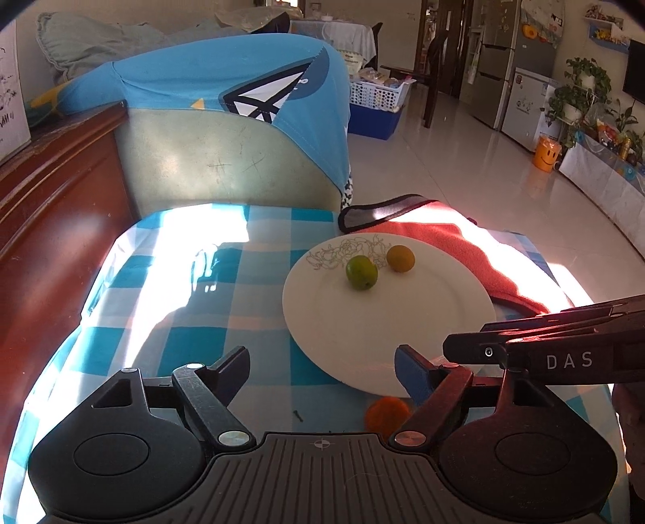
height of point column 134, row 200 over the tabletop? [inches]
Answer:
around 1.1 inches
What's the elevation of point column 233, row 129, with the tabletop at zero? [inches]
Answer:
around 4.5 inches
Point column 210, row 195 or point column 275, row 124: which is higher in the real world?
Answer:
point column 275, row 124
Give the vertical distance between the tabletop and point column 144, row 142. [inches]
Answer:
around 4.5 inches
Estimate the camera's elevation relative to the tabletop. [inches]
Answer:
around 8.3 inches
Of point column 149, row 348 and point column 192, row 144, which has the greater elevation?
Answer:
point column 192, row 144
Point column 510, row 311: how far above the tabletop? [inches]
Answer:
around 0.0 inches
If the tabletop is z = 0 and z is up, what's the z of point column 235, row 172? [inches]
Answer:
around 2.2 inches
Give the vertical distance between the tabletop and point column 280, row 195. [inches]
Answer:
around 0.7 inches
